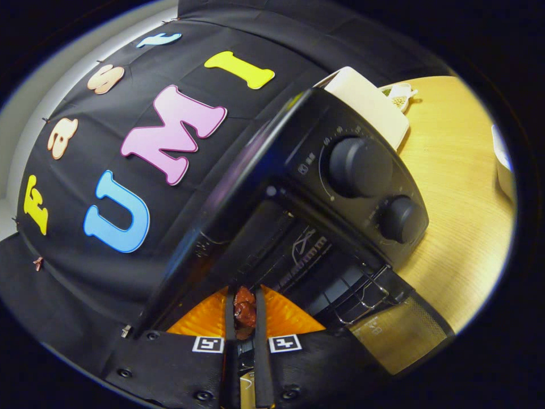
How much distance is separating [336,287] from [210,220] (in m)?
0.17

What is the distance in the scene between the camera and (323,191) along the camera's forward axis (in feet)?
0.34

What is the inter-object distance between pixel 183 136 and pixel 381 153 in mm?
655

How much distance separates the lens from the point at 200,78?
533mm

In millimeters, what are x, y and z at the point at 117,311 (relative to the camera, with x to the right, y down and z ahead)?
(-730, 605, 514)

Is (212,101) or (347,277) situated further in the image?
(212,101)

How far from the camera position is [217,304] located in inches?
3.80

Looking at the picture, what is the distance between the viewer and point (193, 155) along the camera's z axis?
1.921ft

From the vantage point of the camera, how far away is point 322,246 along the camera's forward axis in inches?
9.07

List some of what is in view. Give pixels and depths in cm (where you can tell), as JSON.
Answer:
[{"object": "larger knob", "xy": [359, 167], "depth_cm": 8.9}, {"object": "pale wooden bench", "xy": [453, 227]}, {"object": "door", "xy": [399, 336]}, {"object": "smaller knob", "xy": [398, 219], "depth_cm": 11.0}, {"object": "small white dish", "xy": [401, 95]}]

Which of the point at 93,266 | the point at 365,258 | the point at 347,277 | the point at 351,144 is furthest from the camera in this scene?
the point at 93,266

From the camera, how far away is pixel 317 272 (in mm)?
225

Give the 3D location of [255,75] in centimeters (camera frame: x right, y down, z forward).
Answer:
(-3.8, -60.8, 58.1)

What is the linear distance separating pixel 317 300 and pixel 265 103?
0.71 metres

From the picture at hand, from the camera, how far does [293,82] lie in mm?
622

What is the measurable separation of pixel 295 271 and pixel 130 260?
686mm

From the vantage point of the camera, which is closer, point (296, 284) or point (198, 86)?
point (296, 284)

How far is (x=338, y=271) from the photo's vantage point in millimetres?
199
